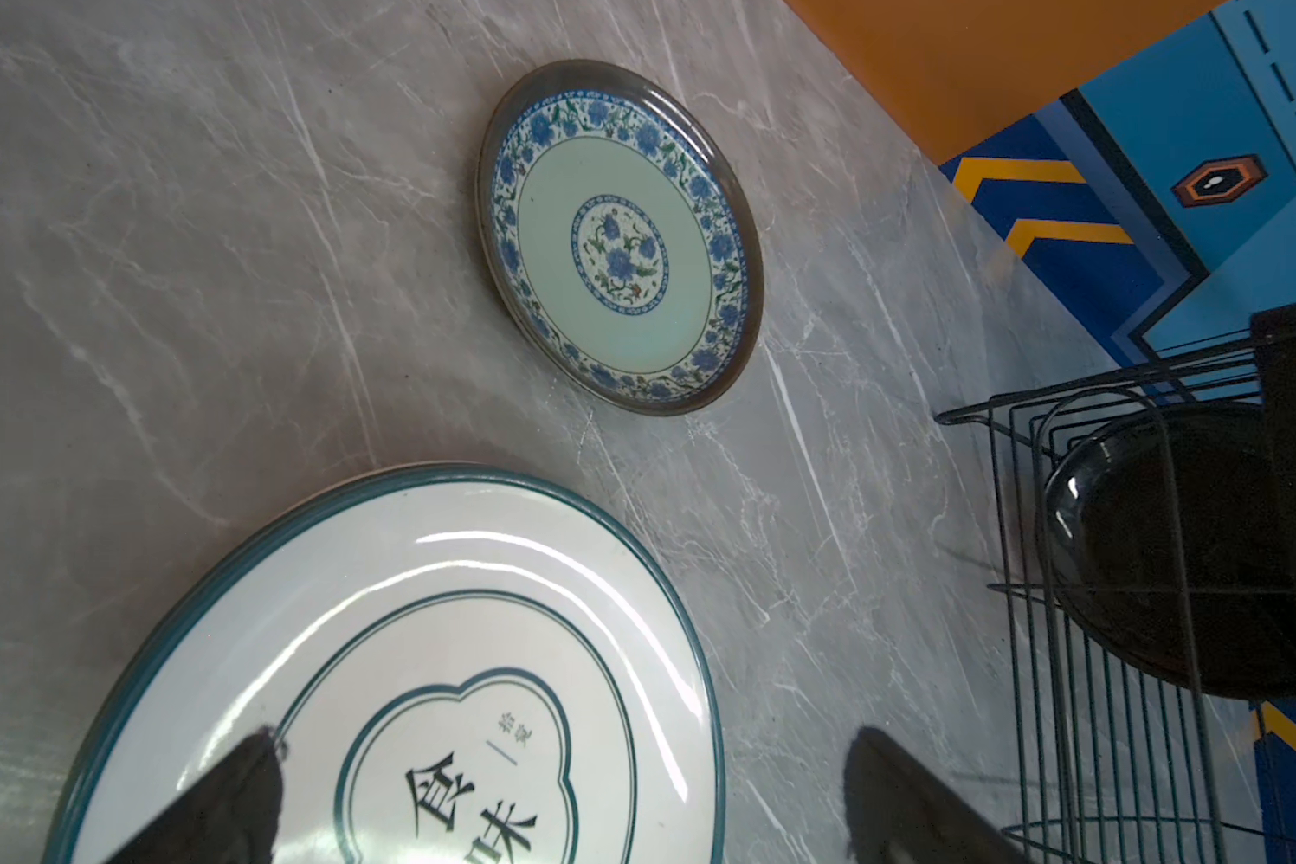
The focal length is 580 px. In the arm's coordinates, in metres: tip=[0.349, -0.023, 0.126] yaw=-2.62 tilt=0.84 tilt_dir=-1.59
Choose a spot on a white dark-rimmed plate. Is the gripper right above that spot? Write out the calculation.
White dark-rimmed plate: at (451, 631)
Going straight down, the gripper lands at: (413, 689)
Offset right in the image: about 0.010 m
Offset up in the image: about 0.014 m
Image right, in the arm's axes = (cos(yaw), sin(yaw)) = (cos(-2.62), sin(-2.62)) = (-0.867, -0.498)
Image up, in the arm's axes = (-sin(yaw), cos(yaw)) = (0.498, -0.867)
Move = offset right * image right + offset up * image up = 0.010 * (-0.867, -0.498) + 0.014 * (0.498, -0.867) = (-0.002, -0.017) m
New position = tip + move = (0.349, -0.023) + (-0.002, -0.017) = (0.347, -0.040) m
Distance to move = sqrt((-0.002)^2 + (-0.017)^2) = 0.017 m
Lined up (within 0.02 m)? 0.017 < 0.02, so yes
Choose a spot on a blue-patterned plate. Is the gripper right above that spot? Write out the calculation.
Blue-patterned plate: at (613, 209)
Going straight down, the gripper lands at: (413, 689)
Offset right in the image: about 0.091 m
Offset up in the image: about 0.185 m
Image right, in the arm's axes = (cos(yaw), sin(yaw)) = (cos(-2.62), sin(-2.62)) = (-0.867, -0.498)
Image up, in the arm's axes = (-sin(yaw), cos(yaw)) = (0.498, -0.867)
Move = offset right * image right + offset up * image up = 0.091 * (-0.867, -0.498) + 0.185 * (0.498, -0.867) = (0.013, -0.206) m
New position = tip + move = (0.349, -0.023) + (0.013, -0.206) = (0.362, -0.229) m
Distance to move = sqrt(0.013^2 + (-0.206)^2) = 0.206 m
Lined up (within 0.02 m)? 0.206 >= 0.02, so no
